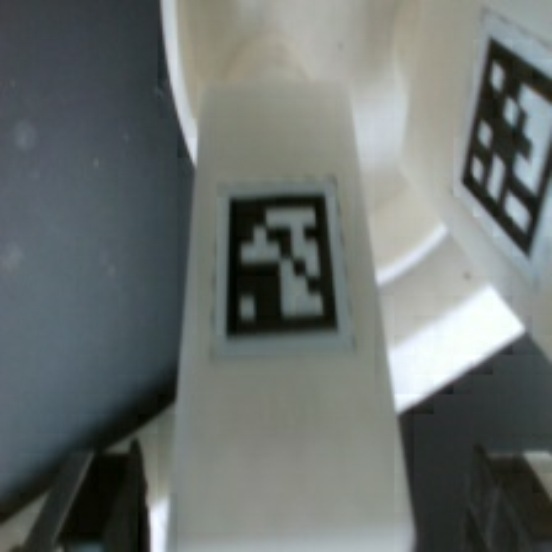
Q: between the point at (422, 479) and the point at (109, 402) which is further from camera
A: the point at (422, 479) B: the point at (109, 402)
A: A: the point at (422, 479)
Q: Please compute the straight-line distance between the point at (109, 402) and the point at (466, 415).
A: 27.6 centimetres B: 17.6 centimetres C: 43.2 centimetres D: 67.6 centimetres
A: B: 17.6 centimetres
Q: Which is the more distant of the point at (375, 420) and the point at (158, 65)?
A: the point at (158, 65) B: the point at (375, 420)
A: A: the point at (158, 65)
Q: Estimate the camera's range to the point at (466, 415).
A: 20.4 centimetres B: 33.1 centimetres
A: A: 20.4 centimetres
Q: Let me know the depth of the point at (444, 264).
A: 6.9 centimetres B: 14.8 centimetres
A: B: 14.8 centimetres
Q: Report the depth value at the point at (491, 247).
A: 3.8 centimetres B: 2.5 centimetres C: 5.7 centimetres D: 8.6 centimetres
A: D: 8.6 centimetres
